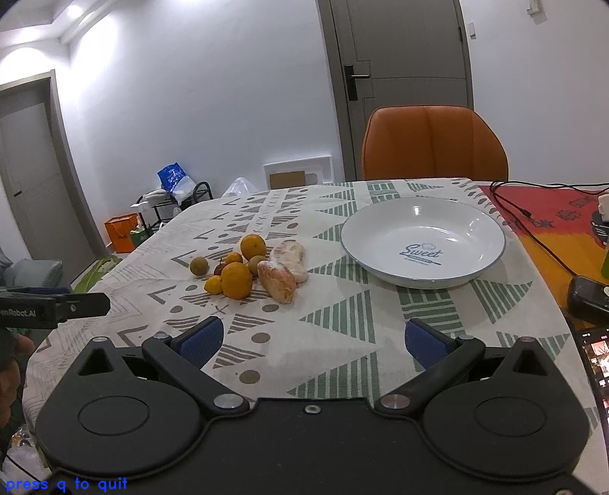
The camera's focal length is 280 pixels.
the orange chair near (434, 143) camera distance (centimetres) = 80
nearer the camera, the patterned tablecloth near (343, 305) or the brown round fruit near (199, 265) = patterned tablecloth
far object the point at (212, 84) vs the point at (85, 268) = point at (85, 268)
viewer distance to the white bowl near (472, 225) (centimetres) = 35
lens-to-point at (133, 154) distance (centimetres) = 195
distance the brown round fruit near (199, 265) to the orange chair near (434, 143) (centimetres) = 78
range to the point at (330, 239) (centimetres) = 41
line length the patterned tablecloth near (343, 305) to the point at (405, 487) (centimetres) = 26
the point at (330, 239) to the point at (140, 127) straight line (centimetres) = 222
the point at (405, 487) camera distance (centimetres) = 3
